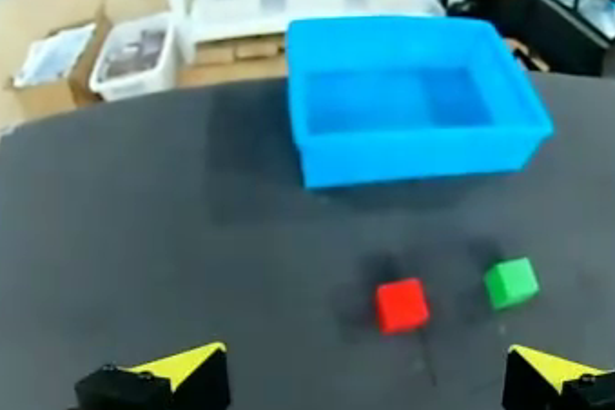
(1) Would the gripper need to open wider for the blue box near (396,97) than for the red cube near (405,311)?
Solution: yes
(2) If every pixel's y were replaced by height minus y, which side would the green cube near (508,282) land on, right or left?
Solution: right
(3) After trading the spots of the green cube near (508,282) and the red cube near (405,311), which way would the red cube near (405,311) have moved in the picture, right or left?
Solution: right
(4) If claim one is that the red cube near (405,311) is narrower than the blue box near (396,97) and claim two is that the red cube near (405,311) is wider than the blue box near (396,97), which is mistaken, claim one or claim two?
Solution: claim two
